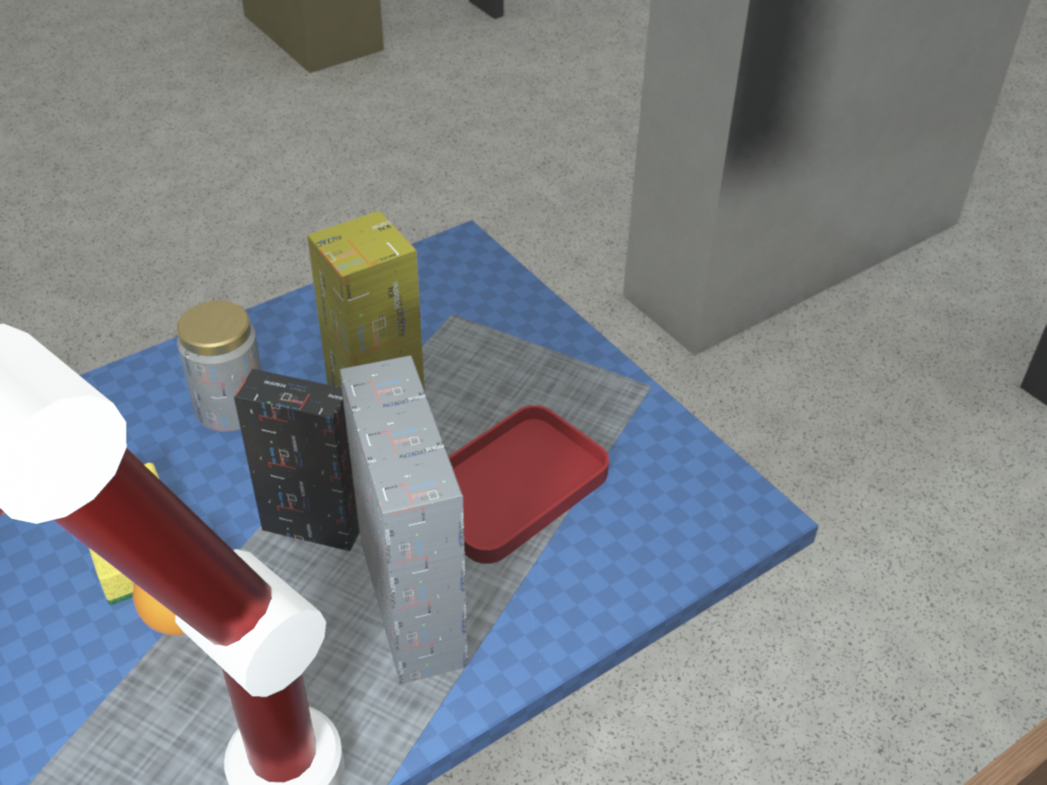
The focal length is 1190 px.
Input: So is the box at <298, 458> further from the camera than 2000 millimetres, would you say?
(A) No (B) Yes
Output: A
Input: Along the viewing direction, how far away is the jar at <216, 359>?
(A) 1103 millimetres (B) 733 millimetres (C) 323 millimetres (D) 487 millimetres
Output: A
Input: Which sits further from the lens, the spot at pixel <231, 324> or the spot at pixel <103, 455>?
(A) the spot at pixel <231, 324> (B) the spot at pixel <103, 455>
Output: A
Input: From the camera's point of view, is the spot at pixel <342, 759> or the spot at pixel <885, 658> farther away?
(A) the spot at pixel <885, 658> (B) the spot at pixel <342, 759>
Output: A
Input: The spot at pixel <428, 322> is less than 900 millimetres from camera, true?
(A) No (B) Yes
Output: A
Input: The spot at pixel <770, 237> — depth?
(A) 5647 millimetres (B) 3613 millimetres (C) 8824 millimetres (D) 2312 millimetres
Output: D
